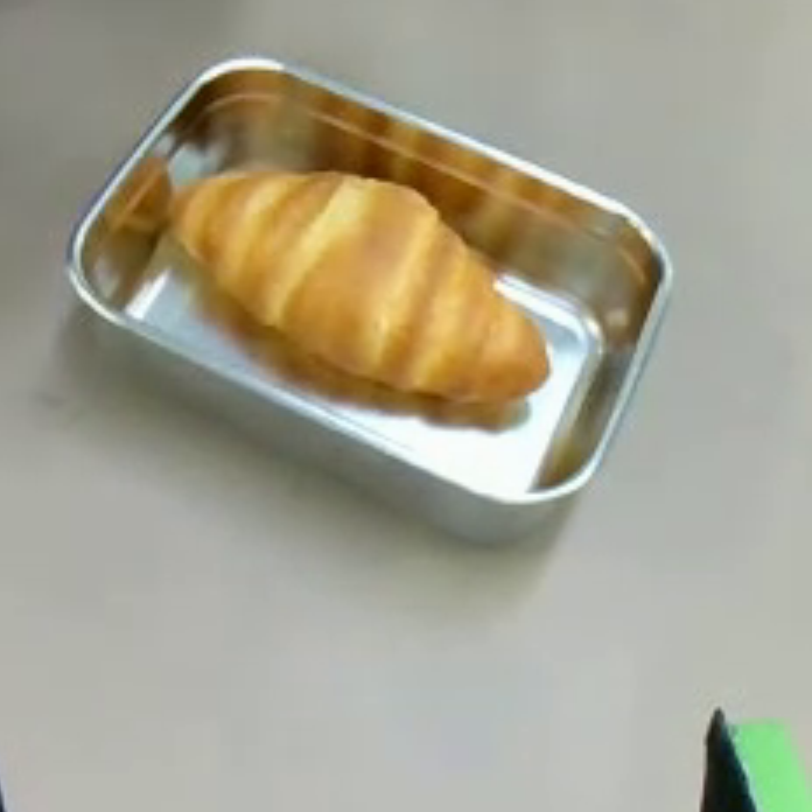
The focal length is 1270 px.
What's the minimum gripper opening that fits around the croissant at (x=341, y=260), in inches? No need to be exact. 3 inches
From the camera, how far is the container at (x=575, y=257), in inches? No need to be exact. 18 inches
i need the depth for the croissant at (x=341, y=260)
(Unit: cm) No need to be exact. 43 centimeters
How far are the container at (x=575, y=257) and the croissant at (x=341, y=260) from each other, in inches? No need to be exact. 3 inches
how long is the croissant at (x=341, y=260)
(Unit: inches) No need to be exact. 5 inches
